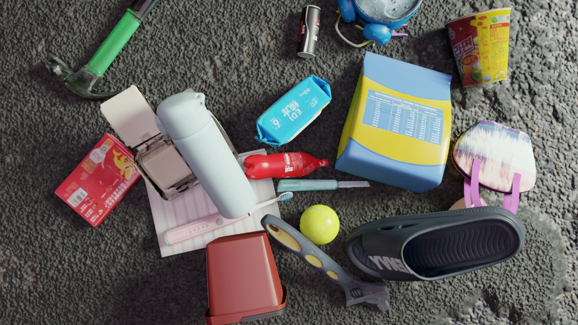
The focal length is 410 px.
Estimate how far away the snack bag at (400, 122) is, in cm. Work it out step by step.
Opposite edges: (417, 65), (384, 183)
True size parallel to the image plane ≈ 19.9 cm
Apparent size = √((417 − 384)² + (183 − 65)²) = 123 px
Depth = focal length × true size / apparent size = 410 × 19.9 / 123 = 66.3 cm
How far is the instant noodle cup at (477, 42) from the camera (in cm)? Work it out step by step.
Opposite edges: (477, 12), (477, 85)
True size parallel to the image plane ≈ 12.0 cm
Apparent size = 85 − 12 = 73 px
Depth = focal length × true size / apparent size = 410 × 12.0 / 73 = 67.4 cm
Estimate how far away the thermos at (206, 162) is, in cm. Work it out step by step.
Opposite edges: (174, 94), (238, 217)
True size parallel to the image plane ≈ 20.8 cm
Apparent size = √((238 − 174)² + (217 − 94)²) = 139 px
Depth = focal length × true size / apparent size = 410 × 20.8 / 139 = 61.4 cm
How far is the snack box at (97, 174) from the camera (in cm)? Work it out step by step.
Opposite edges: (130, 150), (75, 211)
True size parallel to the image plane ≈ 13.7 cm
Apparent size = √((130 − 75)² + (211 − 150)²) = 82 px
Depth = focal length × true size / apparent size = 410 × 13.7 / 82 = 68.5 cm
